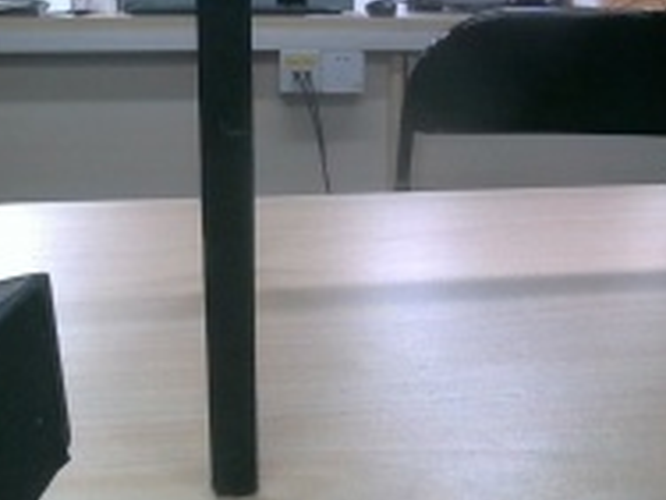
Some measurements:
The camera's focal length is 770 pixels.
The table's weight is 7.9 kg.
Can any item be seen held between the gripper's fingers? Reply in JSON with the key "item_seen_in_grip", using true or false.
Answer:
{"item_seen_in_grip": false}
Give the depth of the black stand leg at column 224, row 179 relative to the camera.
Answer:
~13.5 cm
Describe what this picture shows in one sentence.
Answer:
A pale wood-look tabletop with a dark upright post in front of it, a black chair behind it on the right, and a wall socket with cables plugged in.
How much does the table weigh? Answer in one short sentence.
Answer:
The table weighs 7.9 kg.
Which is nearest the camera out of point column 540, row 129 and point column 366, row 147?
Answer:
point column 540, row 129
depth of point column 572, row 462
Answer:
~17.8 cm
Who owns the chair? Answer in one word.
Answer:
Unknown
